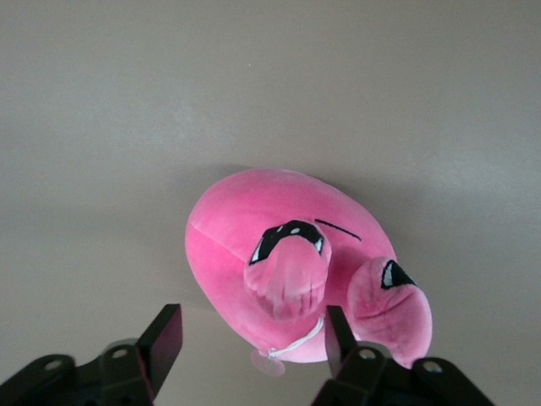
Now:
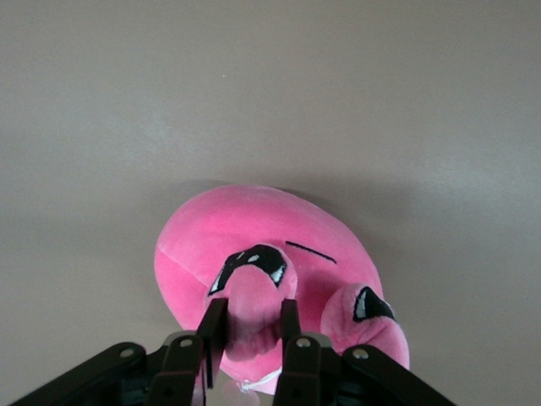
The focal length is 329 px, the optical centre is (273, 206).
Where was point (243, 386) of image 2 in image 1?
[270, 353]
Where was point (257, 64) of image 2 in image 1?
[282, 54]
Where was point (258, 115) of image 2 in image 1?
[281, 103]
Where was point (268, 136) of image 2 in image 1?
[290, 124]
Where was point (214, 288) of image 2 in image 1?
[254, 258]
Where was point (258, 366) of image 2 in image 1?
[285, 333]
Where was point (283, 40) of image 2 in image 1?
[307, 31]
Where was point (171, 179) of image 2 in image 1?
[197, 163]
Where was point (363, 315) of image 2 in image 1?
[390, 283]
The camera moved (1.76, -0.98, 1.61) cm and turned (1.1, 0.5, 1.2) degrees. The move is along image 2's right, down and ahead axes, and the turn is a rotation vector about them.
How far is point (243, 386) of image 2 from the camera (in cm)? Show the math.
Same point in image 1: (270, 353)
Lens distortion: small
With the camera's turn undone = (270, 353) rotated by (-1.1, -0.5, -1.2) degrees = (270, 361)
Parallax in x = 270 - 243 = 27 px
Pixels from centre = 270 - 273 = -3 px
Depth = (focal length × move right - pixels from centre × move ahead) / parallax = (329 × 1.76 - (-3) × 1.61) / 27 = (579.04 - (-4.83)) / 27 = 583.87 / 27 = 21.6 cm
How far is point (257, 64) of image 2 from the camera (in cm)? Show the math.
Same point in image 1: (282, 54)
Lens distortion: small
With the camera's turn undone = (282, 54) rotated by (-1.1, -0.5, -1.2) degrees = (276, 61)
Parallax in x = 276 - 257 = 19 px
Pixels from centre = 276 - 273 = 3 px
Depth = (focal length × move right - pixels from centre × move ahead) / parallax = (329 × 1.76 - 3 × 1.61) / 19 = (579.04 - 4.83) / 19 = 574.21 / 19 = 30.2 cm
